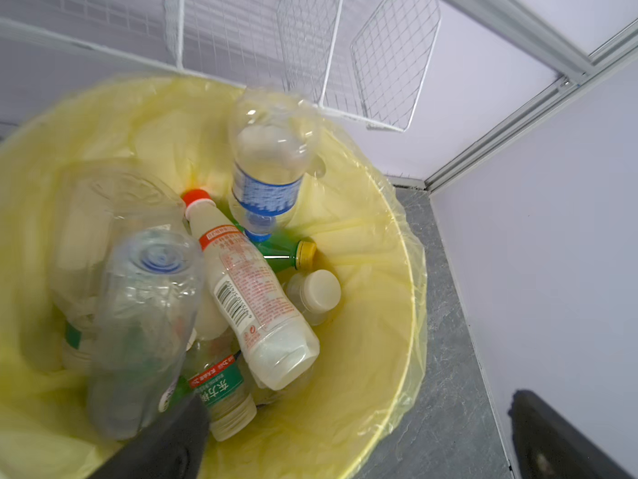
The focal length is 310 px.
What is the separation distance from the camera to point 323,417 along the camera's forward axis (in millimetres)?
233

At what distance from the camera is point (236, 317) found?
255 millimetres

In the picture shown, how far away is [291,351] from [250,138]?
0.545 feet

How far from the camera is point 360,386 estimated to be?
24.0cm

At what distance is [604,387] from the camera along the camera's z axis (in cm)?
48.1

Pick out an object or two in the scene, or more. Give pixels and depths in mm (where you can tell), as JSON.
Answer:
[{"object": "white wire rack", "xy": [358, 48]}, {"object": "red cap", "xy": [196, 196], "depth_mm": 322}, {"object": "clear blue-labelled bottle", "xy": [268, 172]}, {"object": "yellow cap", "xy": [307, 255], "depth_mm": 346}]

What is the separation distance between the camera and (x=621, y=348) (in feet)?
1.516

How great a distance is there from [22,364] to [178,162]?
16.6cm

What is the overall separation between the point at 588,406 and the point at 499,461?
20.5 cm

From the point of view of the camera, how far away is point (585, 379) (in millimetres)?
504

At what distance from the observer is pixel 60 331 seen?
223 millimetres

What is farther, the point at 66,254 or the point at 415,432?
the point at 415,432

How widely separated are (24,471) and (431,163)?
2.554 ft

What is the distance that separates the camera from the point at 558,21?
413mm

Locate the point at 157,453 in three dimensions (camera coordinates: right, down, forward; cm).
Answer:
(-3.8, 4.8, 7.9)

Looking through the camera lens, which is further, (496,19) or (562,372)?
(562,372)

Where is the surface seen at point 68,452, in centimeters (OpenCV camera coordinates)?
(-10.4, 8.3, 14.2)

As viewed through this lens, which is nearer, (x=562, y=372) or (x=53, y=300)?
(x=53, y=300)
